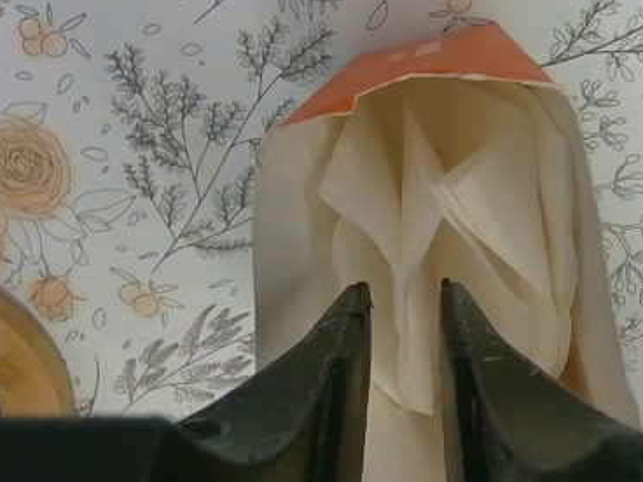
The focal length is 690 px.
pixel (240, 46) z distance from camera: 0.251 m
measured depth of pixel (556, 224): 0.154 m
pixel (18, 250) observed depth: 0.293 m
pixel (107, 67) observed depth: 0.260 m
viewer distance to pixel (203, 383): 0.306 m
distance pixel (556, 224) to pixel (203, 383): 0.195 m
